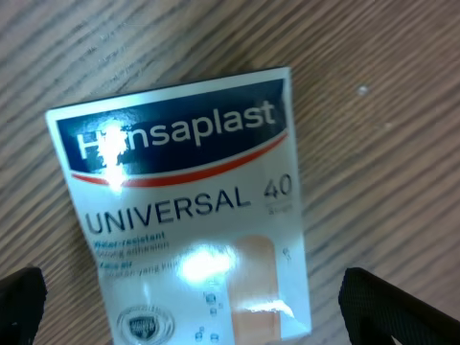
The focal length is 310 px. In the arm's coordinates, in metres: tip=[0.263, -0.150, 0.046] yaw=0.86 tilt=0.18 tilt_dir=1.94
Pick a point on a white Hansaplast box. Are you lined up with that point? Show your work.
White Hansaplast box: at (176, 153)
Where the gripper would land: (184, 261)
Gap right in the picture ≈ -0.002 m
Gap up in the picture ≈ 0.038 m
Picture right, in the arm's axes = (cos(yaw), sin(yaw)) = (cos(0.86), sin(0.86)) = (0.652, 0.758)
Picture up, in the arm's axes = (-sin(yaw), cos(yaw)) = (-0.758, 0.652)
Move = gap right * picture right + gap up * picture up = -0.002 * (0.652, 0.758) + 0.038 * (-0.758, 0.652) = (-0.030, 0.023) m
Goal = tip + move = (0.263, -0.150) + (-0.030, 0.023) = (0.233, -0.127) m
Length of the move = sqrt((-0.030)^2 + 0.023^2) = 0.038 m
Lined up (within 0.02 m)? 0.038 >= 0.02, so no
